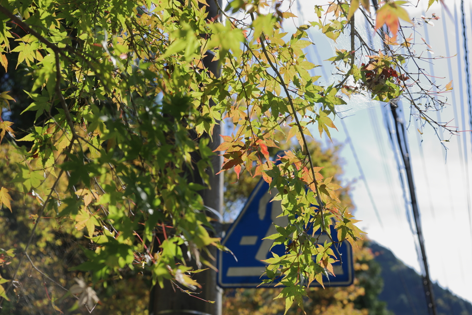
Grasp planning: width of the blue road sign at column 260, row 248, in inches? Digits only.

30.3

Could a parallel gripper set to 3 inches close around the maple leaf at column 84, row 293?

Yes.

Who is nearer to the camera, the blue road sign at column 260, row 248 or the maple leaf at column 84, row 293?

maple leaf

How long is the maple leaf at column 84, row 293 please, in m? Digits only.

0.089

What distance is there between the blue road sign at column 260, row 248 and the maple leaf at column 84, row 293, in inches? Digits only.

63.7

